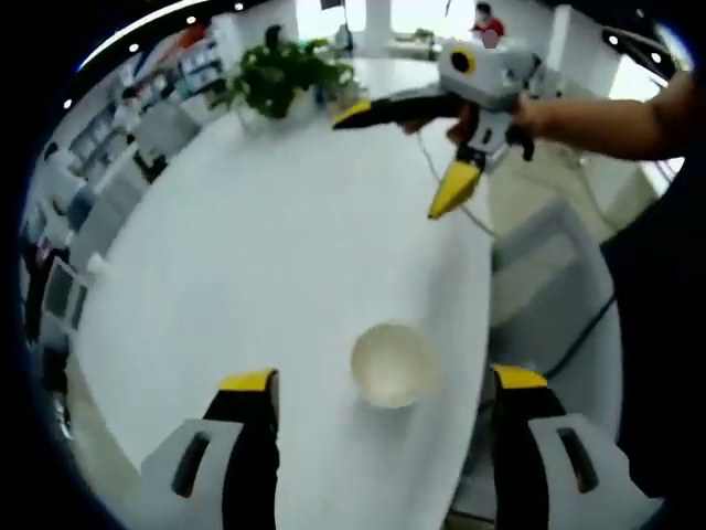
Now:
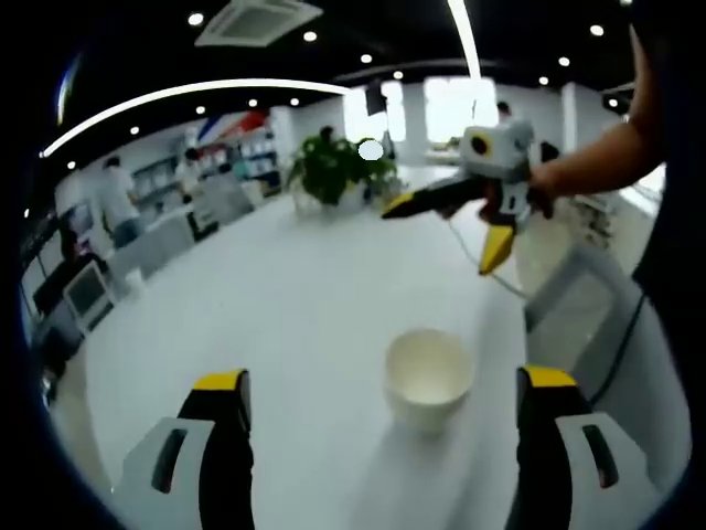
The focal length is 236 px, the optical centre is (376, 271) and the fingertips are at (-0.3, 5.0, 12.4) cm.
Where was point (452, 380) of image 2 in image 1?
[414, 375]
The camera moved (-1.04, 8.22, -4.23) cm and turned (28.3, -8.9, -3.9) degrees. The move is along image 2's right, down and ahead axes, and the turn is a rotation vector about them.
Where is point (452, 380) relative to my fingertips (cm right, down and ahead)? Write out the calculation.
Same point in image 1: (414, 375)
Lens distortion: large, but it has little effect on this depth
With the camera's turn undone = (414, 375) rotated by (-28.3, 8.9, 3.9) degrees = (467, 593)
Parallax in y = 593 - 380 = 213 px
Pixels from centre = 593 - 271 = 322 px
Depth = (focal length × move down - pixels from centre × move ahead) / parallax = (236 × 8.22 - 322 × (-4.23)) / 213 = (1939.92 - (-1362.06)) / 213 = 3301.98 / 213 = 15.5 cm
Right of the camera ≈ 5.7 cm
Down from the camera ≈ 8.1 cm
Offset = (right, down, depth) - fingertips = (5.7, 8.1, 15.5) - (-0.3, 5.0, 12.4) = (6.0, 3.1, 3.1) cm
Between the fingers? no
